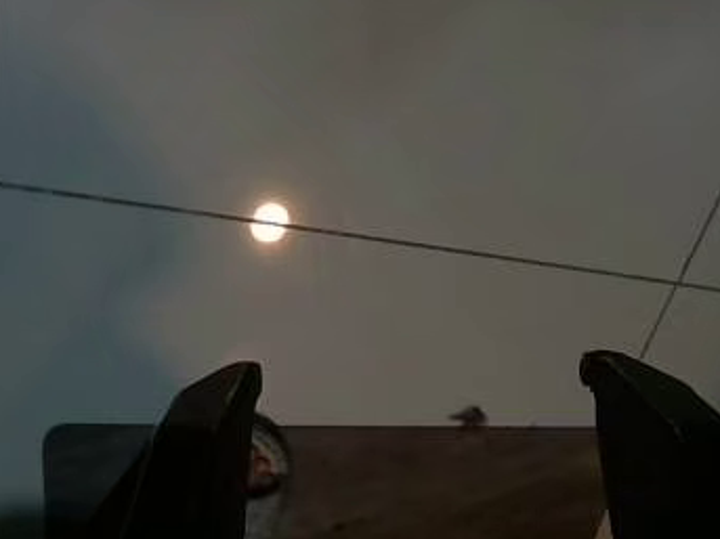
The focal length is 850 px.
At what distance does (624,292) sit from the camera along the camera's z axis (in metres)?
0.752

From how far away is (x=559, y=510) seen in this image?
34.49 inches

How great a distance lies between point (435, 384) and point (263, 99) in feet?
1.019

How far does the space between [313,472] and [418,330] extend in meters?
0.179

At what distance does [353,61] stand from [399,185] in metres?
0.107

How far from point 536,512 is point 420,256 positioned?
34.2 cm

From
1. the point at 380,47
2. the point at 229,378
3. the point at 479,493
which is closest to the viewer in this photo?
the point at 229,378

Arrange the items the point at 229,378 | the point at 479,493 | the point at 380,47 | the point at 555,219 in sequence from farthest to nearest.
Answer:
the point at 479,493, the point at 555,219, the point at 380,47, the point at 229,378

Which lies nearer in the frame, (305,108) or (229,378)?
(229,378)

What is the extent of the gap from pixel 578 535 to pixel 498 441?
17.7 cm

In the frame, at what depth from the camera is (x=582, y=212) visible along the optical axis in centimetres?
70.2

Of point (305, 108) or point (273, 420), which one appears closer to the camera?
point (305, 108)

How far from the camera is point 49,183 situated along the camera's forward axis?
0.609 meters

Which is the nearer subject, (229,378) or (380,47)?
(229,378)

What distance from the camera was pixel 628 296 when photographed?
75.6cm

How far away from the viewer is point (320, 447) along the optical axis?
78.0cm

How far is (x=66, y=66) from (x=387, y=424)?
41.6 centimetres

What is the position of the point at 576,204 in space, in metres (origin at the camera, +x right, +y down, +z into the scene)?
(0.177, -0.054, 0.697)

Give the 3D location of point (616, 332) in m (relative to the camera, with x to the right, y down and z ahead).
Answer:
(0.233, 0.057, 0.773)

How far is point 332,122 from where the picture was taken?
0.621 meters

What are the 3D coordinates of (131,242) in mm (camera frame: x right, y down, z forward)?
(-175, -21, 643)

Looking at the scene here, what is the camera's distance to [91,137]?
1.959ft

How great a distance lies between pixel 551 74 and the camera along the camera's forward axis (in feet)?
2.076
